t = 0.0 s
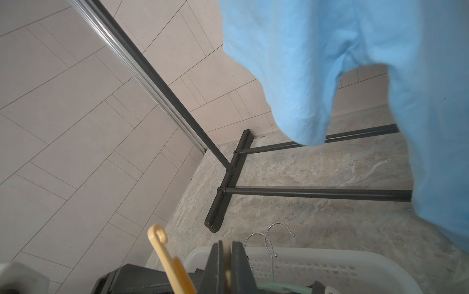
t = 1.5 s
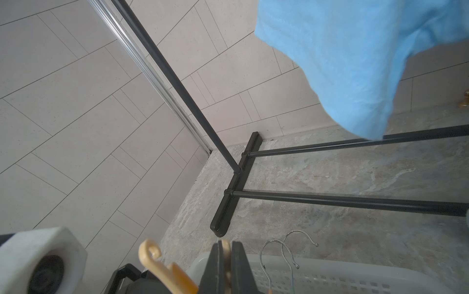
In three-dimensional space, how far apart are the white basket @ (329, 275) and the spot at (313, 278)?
2.0 cm.

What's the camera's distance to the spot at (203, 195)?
63.0 cm.

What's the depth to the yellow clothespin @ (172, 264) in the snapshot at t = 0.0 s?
9.8 cm.

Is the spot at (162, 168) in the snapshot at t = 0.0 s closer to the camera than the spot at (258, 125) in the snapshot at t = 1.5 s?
No.

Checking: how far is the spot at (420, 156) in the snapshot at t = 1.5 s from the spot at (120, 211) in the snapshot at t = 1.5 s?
82.5 cm.

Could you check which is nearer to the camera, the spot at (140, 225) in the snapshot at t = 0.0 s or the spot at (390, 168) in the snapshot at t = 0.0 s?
The spot at (390, 168) in the snapshot at t = 0.0 s.

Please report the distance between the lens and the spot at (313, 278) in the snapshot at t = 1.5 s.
21.4 cm.

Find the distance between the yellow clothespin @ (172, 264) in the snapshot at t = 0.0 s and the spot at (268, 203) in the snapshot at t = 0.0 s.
38.4 cm.

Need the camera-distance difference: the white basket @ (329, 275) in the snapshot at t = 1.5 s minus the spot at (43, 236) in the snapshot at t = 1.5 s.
13.0 cm.

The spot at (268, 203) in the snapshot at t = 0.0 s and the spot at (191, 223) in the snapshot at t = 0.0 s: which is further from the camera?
The spot at (191, 223) in the snapshot at t = 0.0 s.

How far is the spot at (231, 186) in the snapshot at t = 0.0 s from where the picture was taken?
55.0 cm.

